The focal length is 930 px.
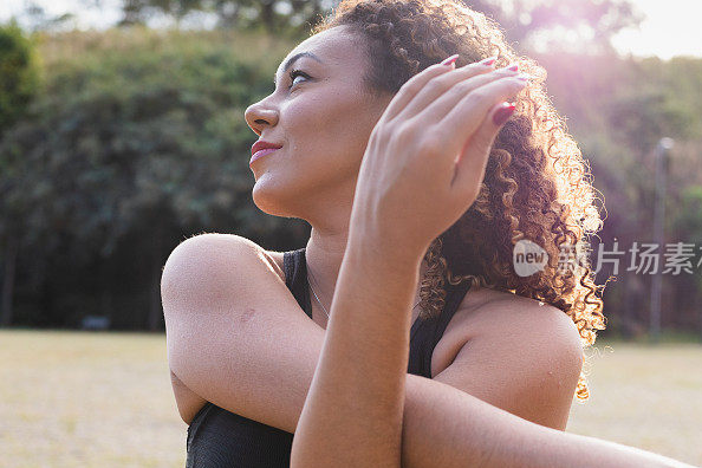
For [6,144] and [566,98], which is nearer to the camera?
[6,144]

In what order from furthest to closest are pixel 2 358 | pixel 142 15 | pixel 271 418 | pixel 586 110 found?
pixel 142 15
pixel 586 110
pixel 2 358
pixel 271 418

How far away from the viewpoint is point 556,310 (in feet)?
4.67

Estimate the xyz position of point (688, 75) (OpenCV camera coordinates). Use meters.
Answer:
(14.79, -6.97, 41.93)

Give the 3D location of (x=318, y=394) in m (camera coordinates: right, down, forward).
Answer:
(-0.04, 0.19, 1.08)

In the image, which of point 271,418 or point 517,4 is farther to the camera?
point 517,4

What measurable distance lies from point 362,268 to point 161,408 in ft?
38.1

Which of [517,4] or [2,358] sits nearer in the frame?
[2,358]

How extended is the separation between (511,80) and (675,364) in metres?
21.6

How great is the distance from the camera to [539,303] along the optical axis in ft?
4.79

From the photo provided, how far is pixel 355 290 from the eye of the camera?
3.41 feet

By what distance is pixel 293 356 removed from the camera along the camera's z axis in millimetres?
1269

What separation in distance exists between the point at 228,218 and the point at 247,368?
28.0 metres

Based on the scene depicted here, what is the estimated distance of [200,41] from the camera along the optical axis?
35608 millimetres

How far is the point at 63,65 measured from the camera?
115 feet

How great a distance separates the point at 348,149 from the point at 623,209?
31.9 m

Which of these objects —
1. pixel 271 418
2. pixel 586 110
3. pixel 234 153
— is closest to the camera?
pixel 271 418

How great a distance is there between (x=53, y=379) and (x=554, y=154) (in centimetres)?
1426

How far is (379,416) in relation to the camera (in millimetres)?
1089

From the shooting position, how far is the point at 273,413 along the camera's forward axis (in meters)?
1.29

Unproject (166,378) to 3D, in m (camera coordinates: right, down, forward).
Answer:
(-3.16, 2.47, 15.73)

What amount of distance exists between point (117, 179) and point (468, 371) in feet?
99.3

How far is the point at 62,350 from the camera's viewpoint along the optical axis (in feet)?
67.3
